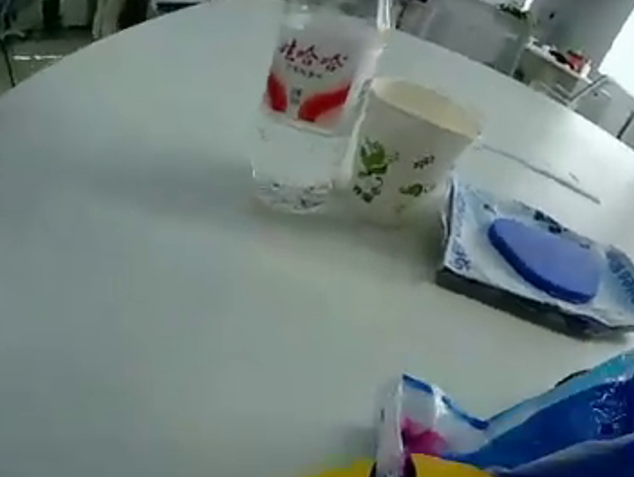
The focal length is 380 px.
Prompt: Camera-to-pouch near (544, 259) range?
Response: Roughly 9.8 in.

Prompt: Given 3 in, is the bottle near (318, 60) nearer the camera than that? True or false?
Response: false

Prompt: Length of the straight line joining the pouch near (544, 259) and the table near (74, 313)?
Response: About 12.1 in apart.

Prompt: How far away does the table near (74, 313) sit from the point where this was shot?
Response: Its depth is about 6.3 in.

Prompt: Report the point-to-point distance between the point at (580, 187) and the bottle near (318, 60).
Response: The distance is about 17.0 in.

